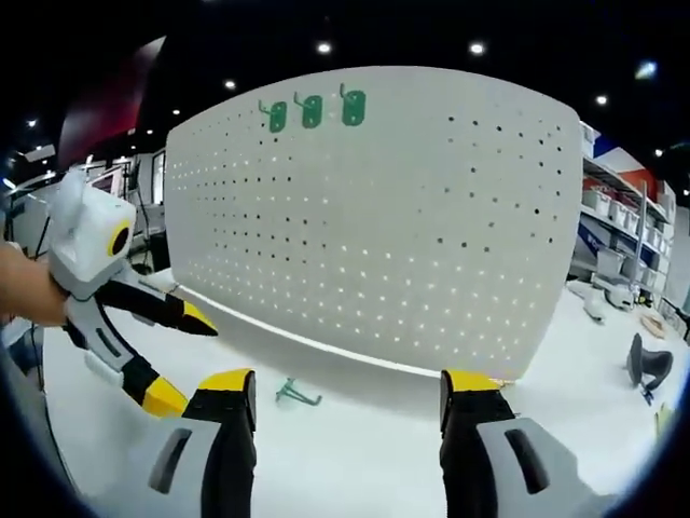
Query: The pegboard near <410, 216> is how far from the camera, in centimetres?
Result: ~22.3cm
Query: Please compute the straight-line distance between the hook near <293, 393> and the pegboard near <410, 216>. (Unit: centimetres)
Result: ~23.0cm
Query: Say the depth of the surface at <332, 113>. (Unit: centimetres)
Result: ~21.4cm
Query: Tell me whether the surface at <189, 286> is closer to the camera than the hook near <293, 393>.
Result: no
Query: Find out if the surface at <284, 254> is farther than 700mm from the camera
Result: no
